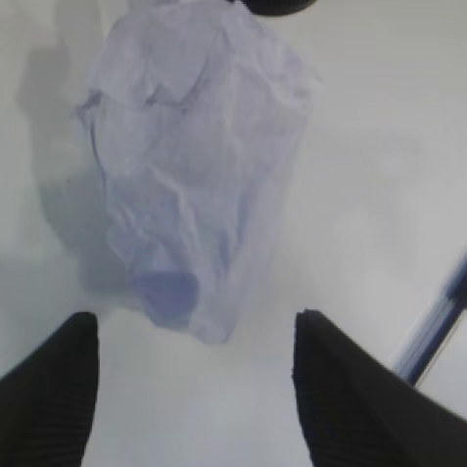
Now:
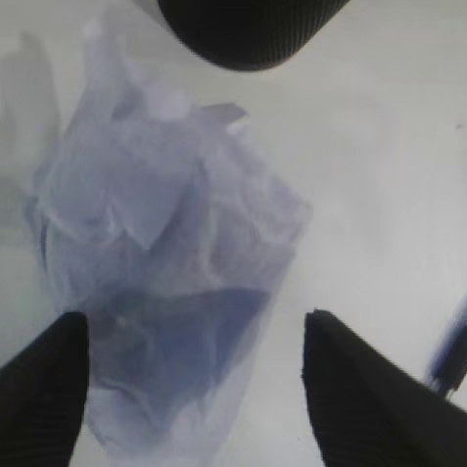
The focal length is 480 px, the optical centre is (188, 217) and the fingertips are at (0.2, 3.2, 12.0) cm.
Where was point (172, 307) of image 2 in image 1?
[201, 162]
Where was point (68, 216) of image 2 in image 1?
[114, 83]
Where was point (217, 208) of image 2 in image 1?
[237, 69]
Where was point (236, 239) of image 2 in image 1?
[254, 100]
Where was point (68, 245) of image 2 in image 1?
[113, 117]
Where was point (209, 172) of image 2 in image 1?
[230, 37]
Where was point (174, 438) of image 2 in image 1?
[201, 288]
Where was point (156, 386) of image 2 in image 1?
[187, 232]
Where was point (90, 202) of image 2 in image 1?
[132, 70]
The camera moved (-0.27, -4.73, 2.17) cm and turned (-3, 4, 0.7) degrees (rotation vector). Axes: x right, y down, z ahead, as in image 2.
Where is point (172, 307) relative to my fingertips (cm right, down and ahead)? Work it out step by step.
Same point in image 1: (201, 162)
Lens distortion: small
Without the rotation = (201, 162) rotated by (3, -4, -0.7) degrees = (167, 136)
Parallax in y = 136 - 307 = -171 px
Pixels from centre = 136 - 217 = -81 px
Depth = (focal length × move down - pixels from centre × move ahead) / parallax = (480 × (-4.73) - (-81) × 2.17) / (-171) = (-2270.4 - (-175.77)) / (-171) = -2094.63 / (-171) = 12.2 cm
Right of the camera = (x - centre x) × depth / focal length = (172 - 188) × 12.2 / 480 = -0.4 cm
Down from the camera = (y - centre y) × depth / focal length = (307 - 217) × 12.2 / 480 = 2.3 cm
From the fingertips = (right, down, depth) - fingertips = (-0.4, 2.3, 12.2) - (0.2, 3.2, 12.0) = (-0.6, -0.9, 0.2) cm
Between the fingers? yes
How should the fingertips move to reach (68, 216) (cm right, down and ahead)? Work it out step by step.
Same point in image 1: (114, 83)
Lens distortion: small
Without the rotation = (114, 83) rotated by (3, -4, -0.7) degrees = (76, 55)
Parallax in y = 55 - 216 = -161 px
Pixels from centre = 55 - 217 = -162 px
Depth = (focal length × move down - pixels from centre × move ahead) / parallax = (480 × (-4.73) - (-162) × 2.17) / (-161) = (-2270.4 - (-351.54)) / (-161) = -1918.86 / (-161) = 11.9 cm
Right of the camera = (x - centre x) × depth / focal length = (68 - 188) × 11.9 / 480 = -3.0 cm
Down from the camera = (y - centre y) × depth / focal length = (216 - 217) × 11.9 / 480 = 0.0 cm
From the fingertips = (right, down, depth) - fingertips = (-3.0, 0.0, 11.9) - (0.2, 3.2, 12.0) = (-3.2, -3.2, -0.1) cm
Between the fingers? no
